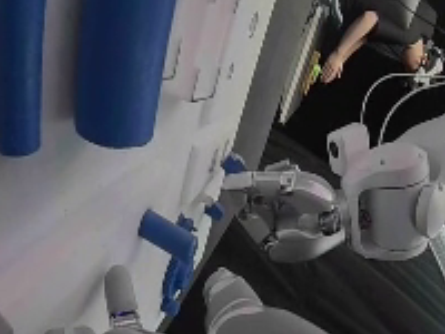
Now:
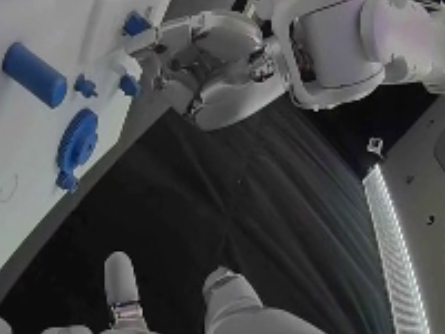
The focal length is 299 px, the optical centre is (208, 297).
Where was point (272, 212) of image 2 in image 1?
[343, 288]
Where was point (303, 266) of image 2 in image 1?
out of view
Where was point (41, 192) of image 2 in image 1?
[151, 320]
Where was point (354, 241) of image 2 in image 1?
[426, 294]
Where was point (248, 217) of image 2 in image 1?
[321, 298]
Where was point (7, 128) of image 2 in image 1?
[138, 279]
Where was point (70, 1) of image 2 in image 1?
[175, 158]
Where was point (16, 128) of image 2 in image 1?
[143, 276]
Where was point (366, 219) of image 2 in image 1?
[433, 267]
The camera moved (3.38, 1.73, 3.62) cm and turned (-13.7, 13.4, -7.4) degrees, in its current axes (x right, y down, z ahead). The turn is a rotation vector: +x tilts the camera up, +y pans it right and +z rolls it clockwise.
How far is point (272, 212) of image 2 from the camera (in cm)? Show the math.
Match in image 1: (343, 288)
Lens distortion: too large to triangulate
Estimated depth ≈ 127.2 cm
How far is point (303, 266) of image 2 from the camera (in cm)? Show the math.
Match in image 1: out of view, so can't triangulate
Estimated depth ≈ 123.2 cm
